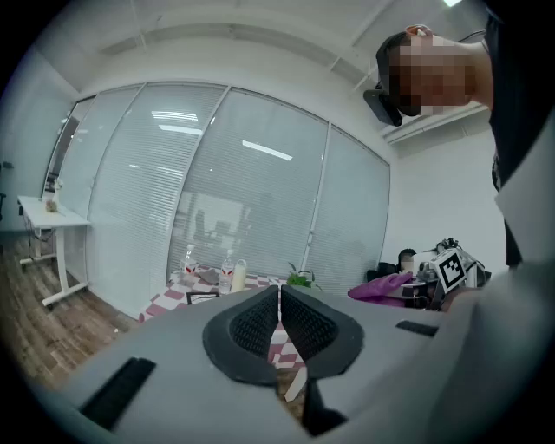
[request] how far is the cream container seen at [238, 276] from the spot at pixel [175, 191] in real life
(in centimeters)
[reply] Around 81.3 cm.
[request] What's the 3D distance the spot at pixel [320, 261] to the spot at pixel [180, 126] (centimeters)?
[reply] Around 174.5 cm.
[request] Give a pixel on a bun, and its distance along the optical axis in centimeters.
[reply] The camera can't see the bun from here.
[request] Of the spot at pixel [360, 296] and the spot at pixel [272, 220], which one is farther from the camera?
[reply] The spot at pixel [272, 220] is the more distant one.
